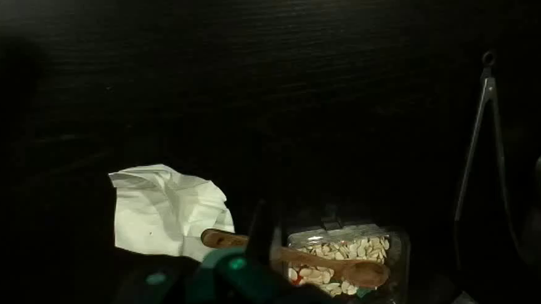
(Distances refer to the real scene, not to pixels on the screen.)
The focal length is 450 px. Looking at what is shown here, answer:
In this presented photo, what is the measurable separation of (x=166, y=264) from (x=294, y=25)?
14.13 inches

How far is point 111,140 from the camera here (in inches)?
22.48

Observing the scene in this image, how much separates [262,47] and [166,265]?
317 mm

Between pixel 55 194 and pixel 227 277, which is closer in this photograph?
pixel 227 277

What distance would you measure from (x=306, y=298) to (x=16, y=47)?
0.541m

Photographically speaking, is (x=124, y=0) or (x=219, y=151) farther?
(x=219, y=151)

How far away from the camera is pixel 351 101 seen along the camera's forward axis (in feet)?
1.987

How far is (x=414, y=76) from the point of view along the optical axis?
0.610 metres

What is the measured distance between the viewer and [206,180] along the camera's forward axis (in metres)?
0.600

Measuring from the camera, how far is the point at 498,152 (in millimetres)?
638

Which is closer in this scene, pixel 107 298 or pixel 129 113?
pixel 129 113

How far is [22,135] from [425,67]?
1.671ft

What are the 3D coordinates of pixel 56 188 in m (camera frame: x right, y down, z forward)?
(-0.258, 0.045, 0.576)

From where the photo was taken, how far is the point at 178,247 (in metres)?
0.610

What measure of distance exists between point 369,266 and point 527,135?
316 millimetres

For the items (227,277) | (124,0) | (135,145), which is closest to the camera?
(227,277)

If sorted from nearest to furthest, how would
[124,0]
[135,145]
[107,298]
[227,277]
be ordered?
[227,277] → [124,0] → [135,145] → [107,298]

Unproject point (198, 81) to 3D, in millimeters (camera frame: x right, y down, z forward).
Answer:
(-86, -86, 569)

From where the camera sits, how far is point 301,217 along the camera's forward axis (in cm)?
63.6

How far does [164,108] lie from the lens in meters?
0.571

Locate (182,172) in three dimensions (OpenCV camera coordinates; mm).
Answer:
(-112, 27, 594)

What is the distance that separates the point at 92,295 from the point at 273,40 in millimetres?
410

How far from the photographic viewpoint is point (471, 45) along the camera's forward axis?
24.01 inches
